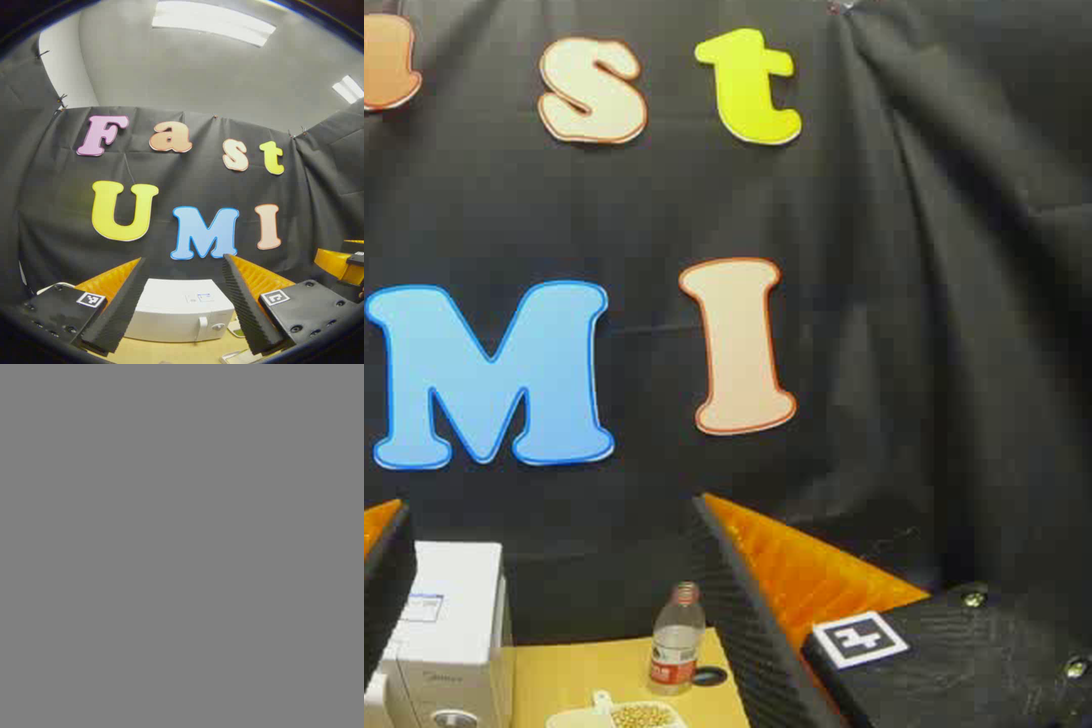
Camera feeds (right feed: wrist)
**whether the surface at column 381, row 427 is farther from the viewer than the oven at column 443, row 658**
yes

**depth check: the surface at column 388, row 122 vs the surface at column 990, row 259, which is farther**
the surface at column 990, row 259

**Estimate the camera's range to the surface at column 590, row 323. A rough figure will do.**
~75 cm

**Tell me if the surface at column 418, row 127 is farther away than the surface at column 801, row 72.**
no

**Work out how far the surface at column 707, row 382 is from the camera's viewpoint. A rough figure will do.**
~83 cm

**Tell me how far it is between the oven at column 443, row 658 and the surface at column 418, row 127. A rough figure will do.**
~78 cm

